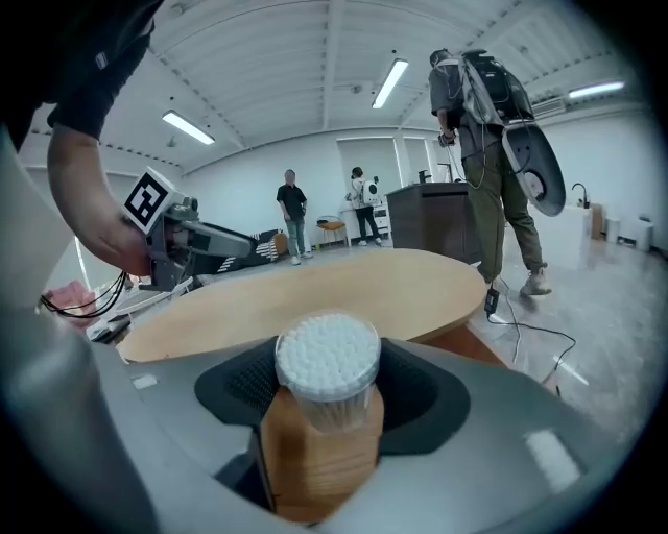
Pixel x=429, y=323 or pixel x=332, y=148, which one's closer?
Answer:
Pixel x=429, y=323 is nearer.
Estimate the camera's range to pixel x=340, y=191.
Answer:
I'd estimate 3.46 metres.
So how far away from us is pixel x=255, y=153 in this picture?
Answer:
That's 3.02 metres.
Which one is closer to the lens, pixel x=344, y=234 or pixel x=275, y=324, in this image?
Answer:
It's pixel x=275, y=324.
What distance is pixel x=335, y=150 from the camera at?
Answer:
It's about 3.22 metres away.
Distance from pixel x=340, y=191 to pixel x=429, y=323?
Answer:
About 3.71 metres.
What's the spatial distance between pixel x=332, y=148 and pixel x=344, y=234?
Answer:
Approximately 2.06 metres.
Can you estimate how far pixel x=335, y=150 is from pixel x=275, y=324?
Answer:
Around 4.03 metres, point to point.
